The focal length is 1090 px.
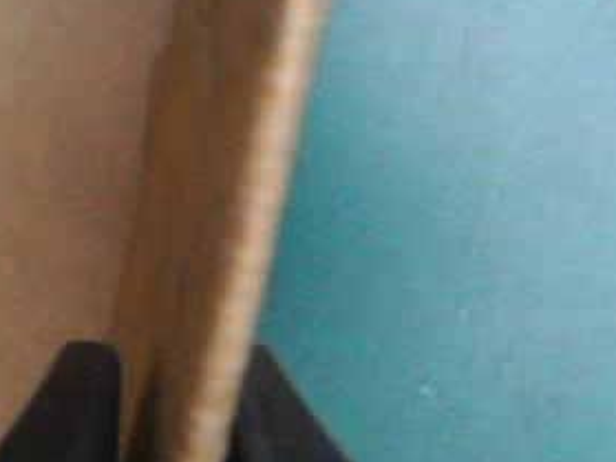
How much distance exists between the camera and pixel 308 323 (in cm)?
21.4

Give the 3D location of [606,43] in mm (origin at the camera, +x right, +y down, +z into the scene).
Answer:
(53, -34, 206)

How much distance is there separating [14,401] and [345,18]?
0.316 ft

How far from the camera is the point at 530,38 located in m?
0.205

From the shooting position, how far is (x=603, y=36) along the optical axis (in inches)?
8.11

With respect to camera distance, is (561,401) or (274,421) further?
(561,401)

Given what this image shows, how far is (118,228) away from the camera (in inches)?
7.56

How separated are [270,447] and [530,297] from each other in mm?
127

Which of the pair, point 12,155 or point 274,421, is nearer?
point 274,421

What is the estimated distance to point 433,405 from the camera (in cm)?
21.8

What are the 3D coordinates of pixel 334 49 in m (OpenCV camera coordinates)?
(0.005, -0.034, 0.204)

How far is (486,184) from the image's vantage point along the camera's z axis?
0.690 feet

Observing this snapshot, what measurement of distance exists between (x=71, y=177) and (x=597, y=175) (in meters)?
0.097

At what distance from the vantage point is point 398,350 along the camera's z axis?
216 millimetres

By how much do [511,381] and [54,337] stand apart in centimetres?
8.7

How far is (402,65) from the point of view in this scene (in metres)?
0.204

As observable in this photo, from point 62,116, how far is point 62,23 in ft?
0.053

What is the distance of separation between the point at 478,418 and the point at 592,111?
0.062m

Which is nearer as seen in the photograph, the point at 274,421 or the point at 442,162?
the point at 274,421

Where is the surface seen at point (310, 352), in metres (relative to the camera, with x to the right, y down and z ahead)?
(0.000, 0.023, 0.215)

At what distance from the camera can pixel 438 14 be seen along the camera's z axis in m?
0.203
